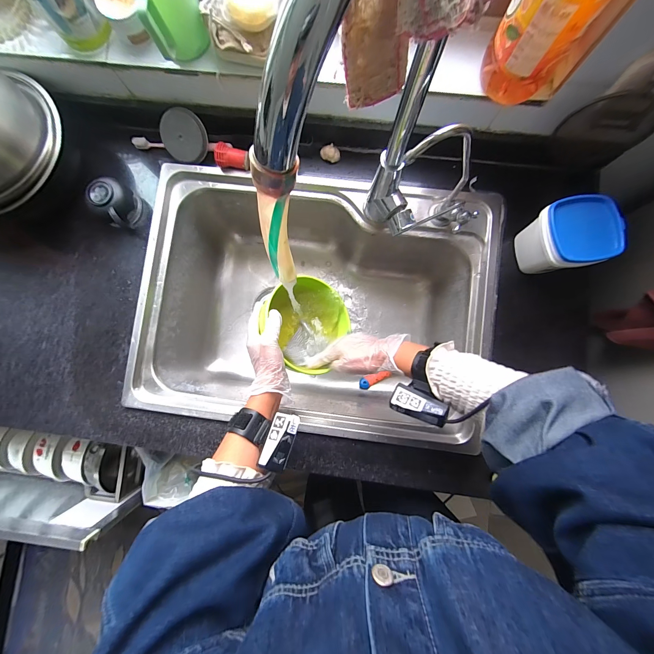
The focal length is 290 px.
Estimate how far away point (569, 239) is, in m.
0.392
